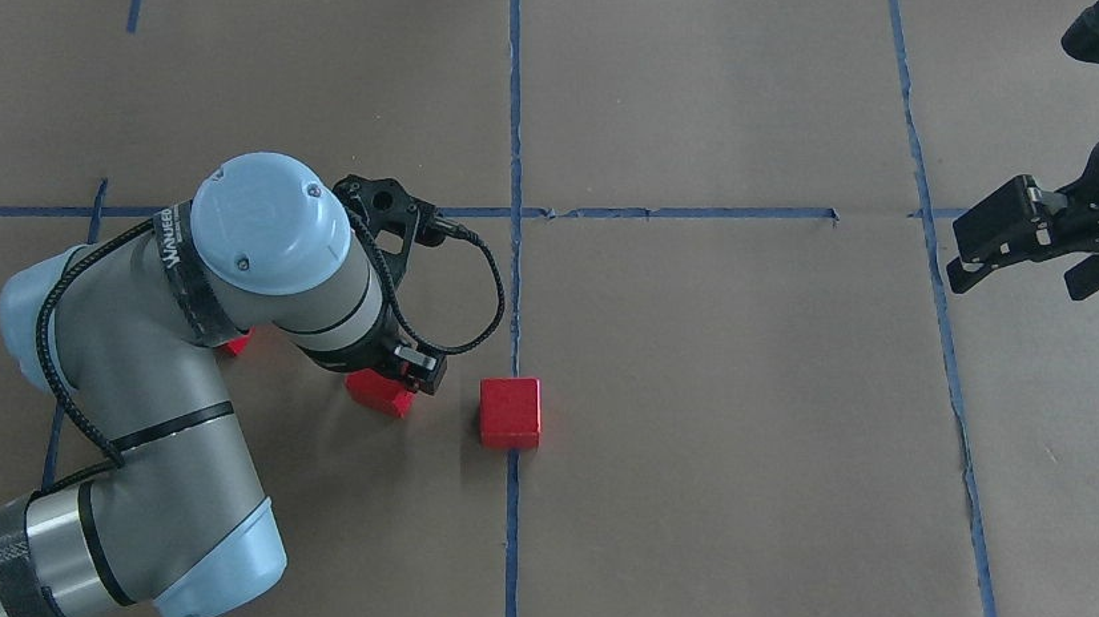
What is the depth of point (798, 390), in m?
0.837
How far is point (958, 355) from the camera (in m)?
0.851
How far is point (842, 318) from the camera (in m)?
0.861
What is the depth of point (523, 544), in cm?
78.7
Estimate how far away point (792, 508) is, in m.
0.800
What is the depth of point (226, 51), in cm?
96.5
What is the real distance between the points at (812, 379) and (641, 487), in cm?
18.6
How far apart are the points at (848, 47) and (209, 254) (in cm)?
73.7
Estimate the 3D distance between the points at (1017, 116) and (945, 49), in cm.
10.2
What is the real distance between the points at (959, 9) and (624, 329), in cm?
51.4
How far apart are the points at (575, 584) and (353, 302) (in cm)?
33.6
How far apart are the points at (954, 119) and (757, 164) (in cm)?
20.9
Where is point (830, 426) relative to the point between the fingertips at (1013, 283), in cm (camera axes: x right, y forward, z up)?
-6.2, 19.4, -11.8
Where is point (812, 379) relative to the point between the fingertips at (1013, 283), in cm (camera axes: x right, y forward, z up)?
-7.3, 21.1, -7.7
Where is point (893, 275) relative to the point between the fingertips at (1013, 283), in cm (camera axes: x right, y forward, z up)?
1.5, 25.0, 1.8
